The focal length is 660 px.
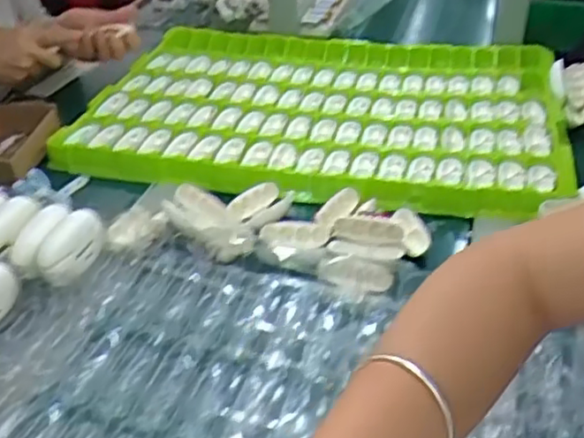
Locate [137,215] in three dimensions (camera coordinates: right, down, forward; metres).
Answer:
(-0.148, -0.003, 0.629)

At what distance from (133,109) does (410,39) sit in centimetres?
104.0

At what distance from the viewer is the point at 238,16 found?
4.025 ft

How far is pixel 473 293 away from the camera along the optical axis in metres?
0.321

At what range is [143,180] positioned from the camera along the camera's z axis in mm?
748

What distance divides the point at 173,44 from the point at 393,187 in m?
0.533

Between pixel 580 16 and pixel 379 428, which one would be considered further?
pixel 580 16

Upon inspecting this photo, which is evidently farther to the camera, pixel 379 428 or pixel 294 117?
pixel 294 117

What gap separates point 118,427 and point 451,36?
1.795 m

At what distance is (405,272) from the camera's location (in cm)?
49.8

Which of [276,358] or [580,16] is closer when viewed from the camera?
[276,358]

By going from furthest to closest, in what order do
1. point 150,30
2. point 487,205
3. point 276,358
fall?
1. point 150,30
2. point 487,205
3. point 276,358

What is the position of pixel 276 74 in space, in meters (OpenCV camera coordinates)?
(-0.023, -0.211, 0.957)

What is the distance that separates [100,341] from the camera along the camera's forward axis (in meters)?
0.512

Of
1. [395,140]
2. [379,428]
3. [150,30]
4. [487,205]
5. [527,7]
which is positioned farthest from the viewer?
[150,30]

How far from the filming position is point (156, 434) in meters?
0.449

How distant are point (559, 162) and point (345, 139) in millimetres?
251

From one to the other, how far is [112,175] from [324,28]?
522mm

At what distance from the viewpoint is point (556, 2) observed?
102.6 cm

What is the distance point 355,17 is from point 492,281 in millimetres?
896

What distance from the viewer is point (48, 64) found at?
841mm

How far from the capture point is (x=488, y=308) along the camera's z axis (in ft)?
1.053

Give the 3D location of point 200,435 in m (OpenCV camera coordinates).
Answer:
(-0.062, 0.146, 0.442)
